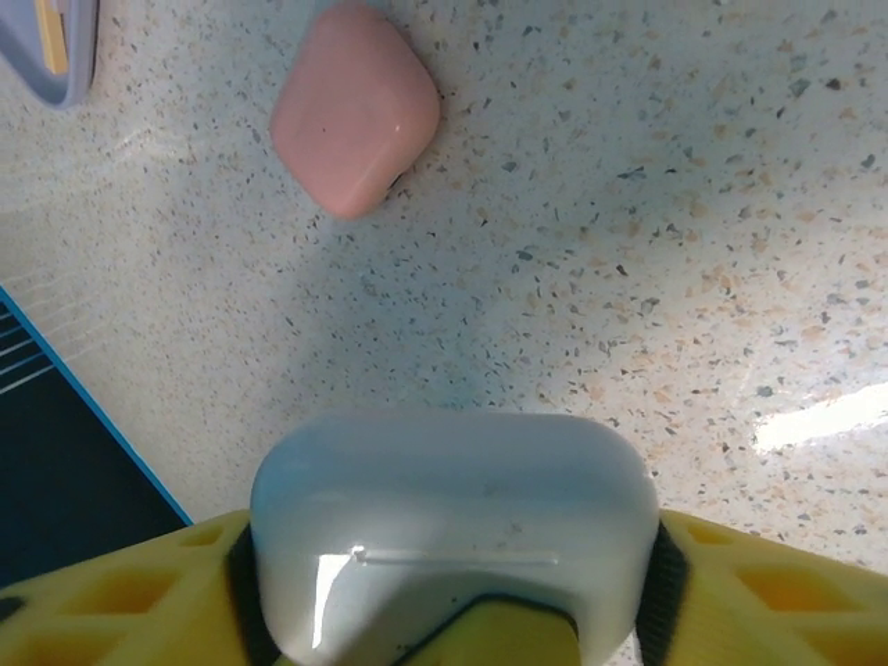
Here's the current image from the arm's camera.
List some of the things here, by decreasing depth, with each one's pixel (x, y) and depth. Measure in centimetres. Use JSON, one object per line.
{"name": "yellow stick", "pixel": [49, 20], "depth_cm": 23.4}
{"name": "pink plastic case", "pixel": [355, 108], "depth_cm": 14.6}

